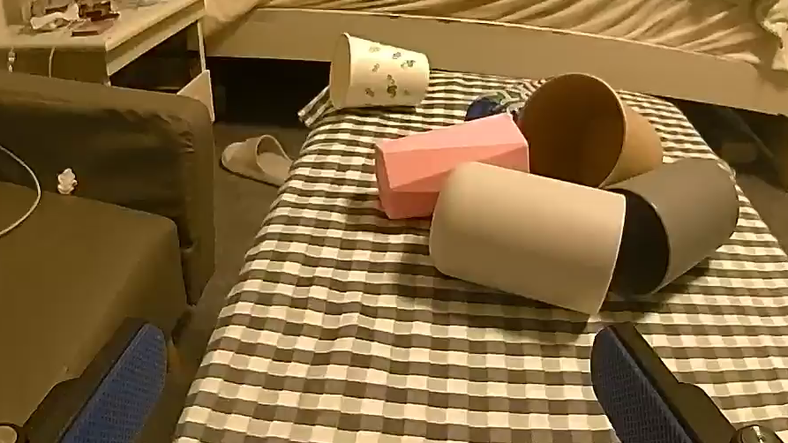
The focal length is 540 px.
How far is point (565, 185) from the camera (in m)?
0.288
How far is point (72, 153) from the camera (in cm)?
73.0
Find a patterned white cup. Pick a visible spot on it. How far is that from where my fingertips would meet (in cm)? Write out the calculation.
Where the fingertips would meet: at (376, 315), depth ≈ 13.1 cm
Patterned white cup: at (370, 73), depth ≈ 48.0 cm
Ahead = object depth - fingertip depth = 48.0 - 13.1 = 34.9 cm
Right of the fingertips ≈ -0.6 cm
Down from the fingertips ≈ -12.4 cm
Distance = √(ahead² + right² + down²) = √(34.9² + (-0.6)² + (-12.4)²) = 37.0 cm
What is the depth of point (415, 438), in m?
0.228
